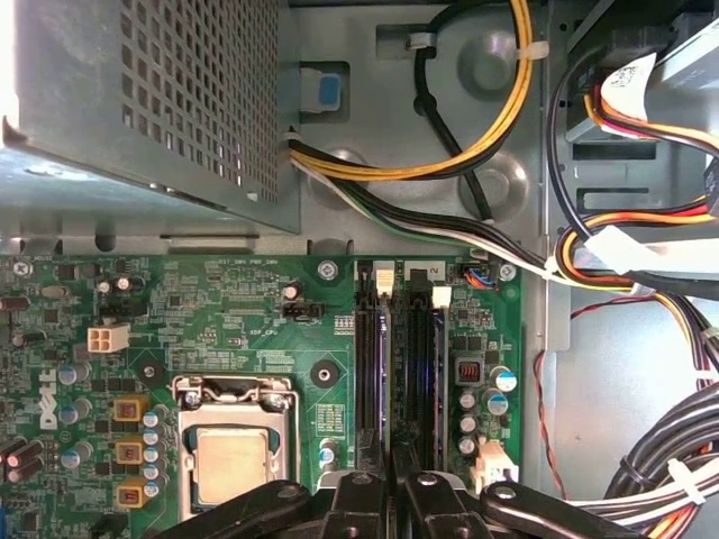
Query: I'd like to know the distance between the processor socket near (230, 449) and the surface at (371, 32). Answer in a sentence.
Result: That's roughly 18.6 centimetres.
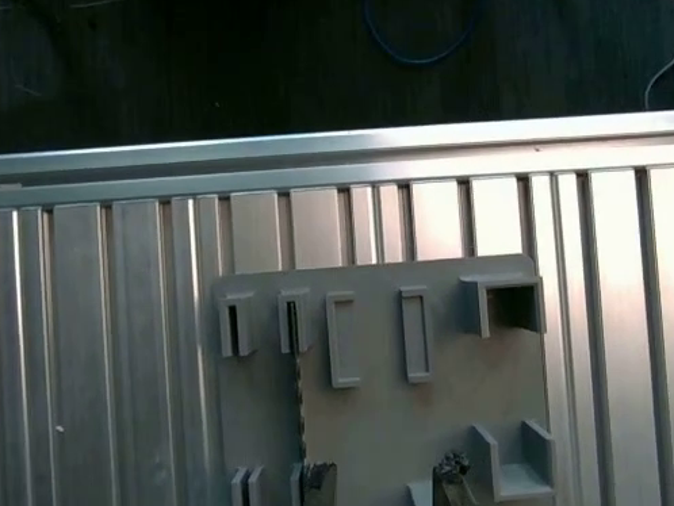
Query: I'd like to know the distance between the surface at (588, 56) and the grey tray near (376, 437). Answer in a sentence.
Result: That's roughly 113.2 centimetres.
